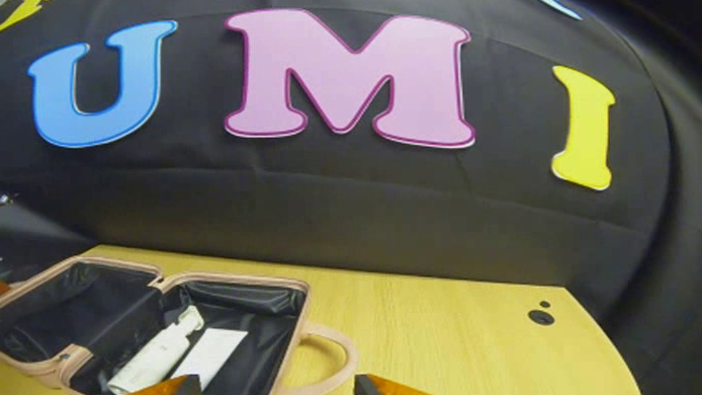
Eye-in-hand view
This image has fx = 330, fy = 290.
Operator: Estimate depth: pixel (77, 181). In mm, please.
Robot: 450 mm.
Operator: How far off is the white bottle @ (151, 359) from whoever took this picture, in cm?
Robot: 27.0 cm.
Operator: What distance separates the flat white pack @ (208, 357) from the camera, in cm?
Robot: 32.8 cm.
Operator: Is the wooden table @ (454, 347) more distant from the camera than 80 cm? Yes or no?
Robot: No.
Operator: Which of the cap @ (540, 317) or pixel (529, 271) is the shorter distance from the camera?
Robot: The cap @ (540, 317).
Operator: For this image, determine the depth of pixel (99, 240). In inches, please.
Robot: 20.8 in.
